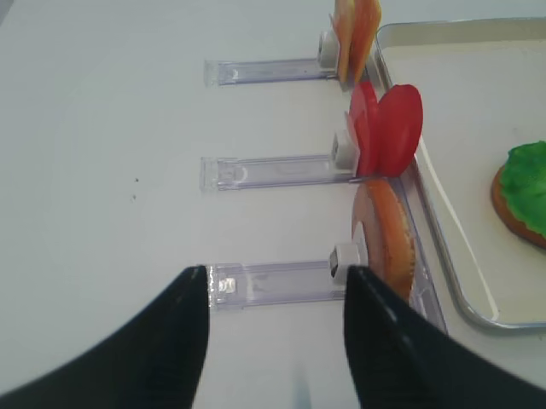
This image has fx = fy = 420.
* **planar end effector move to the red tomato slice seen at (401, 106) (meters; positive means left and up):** -0.11, +0.01
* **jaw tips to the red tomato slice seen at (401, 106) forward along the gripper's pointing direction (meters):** 0.24
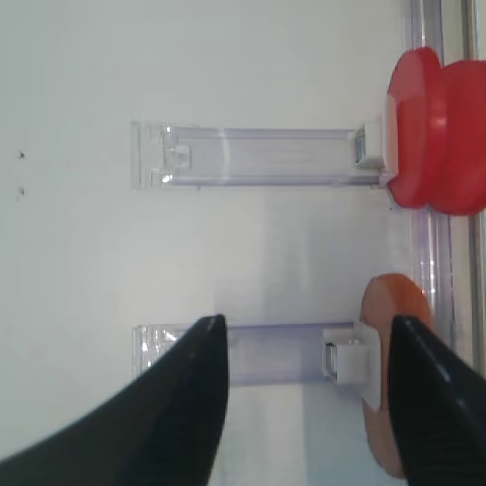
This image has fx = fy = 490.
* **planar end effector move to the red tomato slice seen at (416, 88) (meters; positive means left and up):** -0.05, +0.04
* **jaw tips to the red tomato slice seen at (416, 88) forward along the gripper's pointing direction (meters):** 0.14
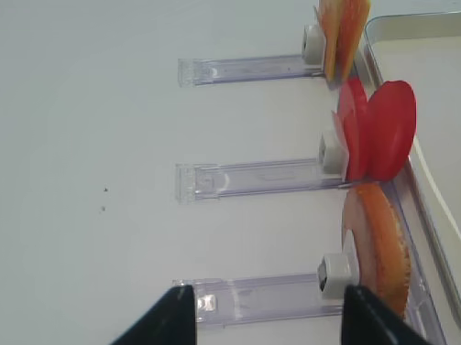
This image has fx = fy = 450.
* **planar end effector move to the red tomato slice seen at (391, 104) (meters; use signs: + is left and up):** -0.10, +0.01
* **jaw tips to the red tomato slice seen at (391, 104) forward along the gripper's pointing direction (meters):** 0.24
